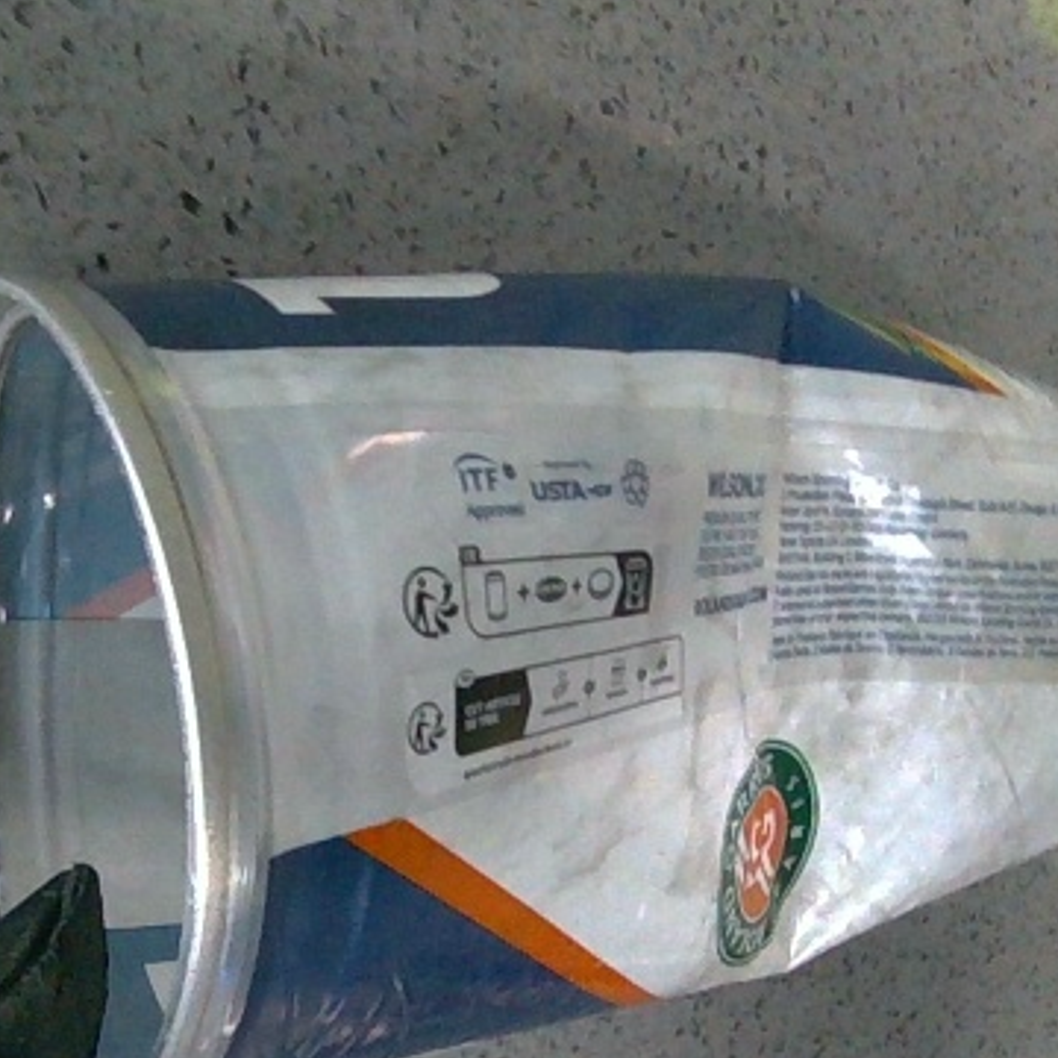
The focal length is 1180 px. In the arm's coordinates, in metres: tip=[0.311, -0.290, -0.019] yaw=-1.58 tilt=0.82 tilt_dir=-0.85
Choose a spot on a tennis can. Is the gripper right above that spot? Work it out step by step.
Tennis can: at (697, 674)
Where the gripper would land: (483, 883)
Error right in the image ≈ 0.030 m
Error up in the image ≈ 0.020 m
Image right, in the arm's axes = (cos(yaw), sin(yaw)) = (cos(-1.58), sin(-1.58)) = (-0.009, -1.000)
Image up, in the arm's axes = (-sin(yaw), cos(yaw)) = (1.000, -0.009)
Move = error right × image right + error up × image up = 0.030 × (-0.009, -1.000) + 0.020 × (1.000, -0.009) = (0.020, -0.030) m
Target = tip + move = (0.311, -0.290) + (0.020, -0.030) = (0.331, -0.320) m
Distance to move = √(0.020² + (-0.030)²) = 0.036 m
Lined up (within 0.02 m)? 0.036 ≥ 0.02, so no
